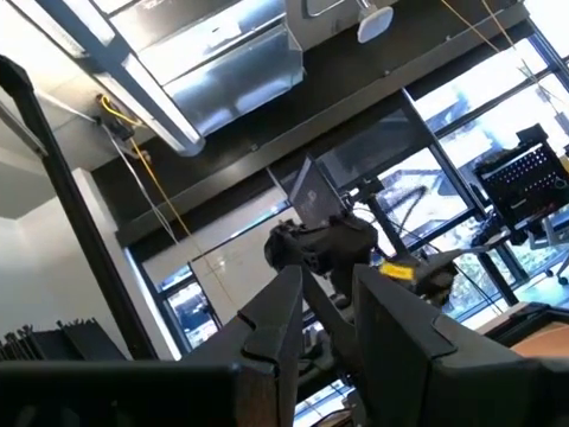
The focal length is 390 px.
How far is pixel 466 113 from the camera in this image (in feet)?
11.666

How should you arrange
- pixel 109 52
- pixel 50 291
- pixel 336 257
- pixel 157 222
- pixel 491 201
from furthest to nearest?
pixel 157 222
pixel 50 291
pixel 491 201
pixel 109 52
pixel 336 257

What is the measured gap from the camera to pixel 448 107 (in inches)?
140.82

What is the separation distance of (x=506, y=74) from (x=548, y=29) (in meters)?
0.669

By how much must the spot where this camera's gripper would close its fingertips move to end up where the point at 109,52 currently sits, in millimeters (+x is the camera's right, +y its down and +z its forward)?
(-771, -715, 1567)

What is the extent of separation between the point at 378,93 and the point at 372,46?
0.472m

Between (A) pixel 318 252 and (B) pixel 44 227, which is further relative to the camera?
(B) pixel 44 227

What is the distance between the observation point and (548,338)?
0.664 metres

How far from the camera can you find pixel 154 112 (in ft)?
7.285

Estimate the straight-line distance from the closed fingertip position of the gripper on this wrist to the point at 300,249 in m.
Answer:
0.553

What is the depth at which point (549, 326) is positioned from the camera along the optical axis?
0.709 m

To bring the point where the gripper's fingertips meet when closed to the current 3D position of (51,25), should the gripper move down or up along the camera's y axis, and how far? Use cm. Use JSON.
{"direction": "up", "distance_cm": 72.4}

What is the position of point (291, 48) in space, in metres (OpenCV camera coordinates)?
(0.053, -1.301, 3.016)

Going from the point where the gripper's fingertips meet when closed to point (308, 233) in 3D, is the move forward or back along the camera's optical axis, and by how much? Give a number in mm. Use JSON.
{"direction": "forward", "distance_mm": 575}

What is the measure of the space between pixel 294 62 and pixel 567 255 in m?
2.901

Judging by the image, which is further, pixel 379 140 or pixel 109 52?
pixel 379 140

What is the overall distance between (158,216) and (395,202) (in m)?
2.174

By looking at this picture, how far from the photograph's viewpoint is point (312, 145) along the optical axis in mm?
3608

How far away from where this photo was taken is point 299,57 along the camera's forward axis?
124.49 inches

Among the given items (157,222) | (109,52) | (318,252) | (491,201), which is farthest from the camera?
(157,222)

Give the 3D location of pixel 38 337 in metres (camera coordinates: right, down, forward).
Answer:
(-1.564, 0.788, 2.466)

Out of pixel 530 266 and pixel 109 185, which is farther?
pixel 109 185

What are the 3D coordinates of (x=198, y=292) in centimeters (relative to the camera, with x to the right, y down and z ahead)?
(-77.6, 71.3, 350.2)

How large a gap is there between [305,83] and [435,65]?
124.5 cm

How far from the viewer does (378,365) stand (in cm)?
8.4

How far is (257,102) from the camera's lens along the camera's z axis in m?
3.372

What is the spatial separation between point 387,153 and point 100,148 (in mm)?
2567
